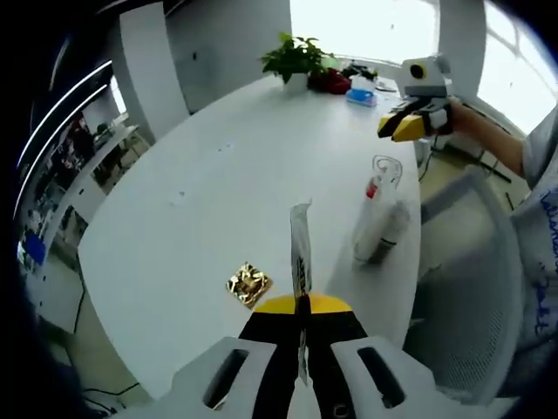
Quick check: how far is the small crumpled gold foil packet at (249,284) from the white oval table at (209,175) in centimetres?
33.8 cm
what is distance of the small crumpled gold foil packet at (249,284) to the camera
Use centimetres.
28.9 cm
quick q: point (280,95) farther from cam than the green potted plant at (295,59)? Write 1 for yes and 0 for no.
1
Along the viewing direction, how far away is the white oval table at (209,175) in centimetres?
47.2 cm
